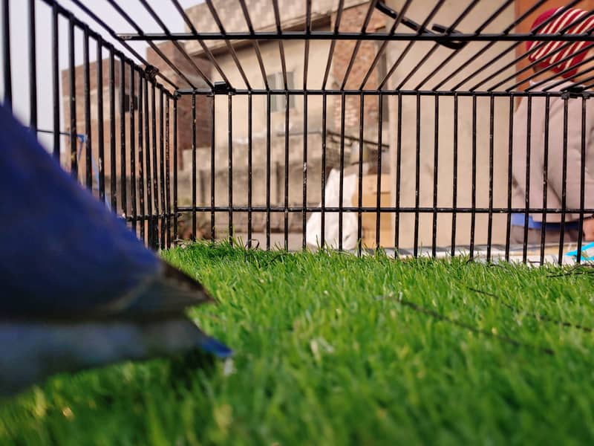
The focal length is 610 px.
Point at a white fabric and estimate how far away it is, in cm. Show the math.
Location: (334, 215)
Opposite edges: (327, 246), (344, 176)
Apparent span = √((344 − 327)² + (246 − 176)²) = 72 px
Actual span ≈ 41.7 cm
Depth = focal length × actual span ÷ apparent span = 610 × 41.7 ÷ 72 = 353.3 cm
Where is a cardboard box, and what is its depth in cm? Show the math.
Location: (373, 215)
Opposite edges: (373, 174), (380, 246)
Apparent span = √((380 − 373)² + (246 − 174)²) = 72 px
Actual span ≈ 38.4 cm
Depth = focal length × actual span ÷ apparent span = 610 × 38.4 ÷ 72 = 325.3 cm
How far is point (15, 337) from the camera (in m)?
1.177
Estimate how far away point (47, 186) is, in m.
1.187
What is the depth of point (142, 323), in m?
1.217
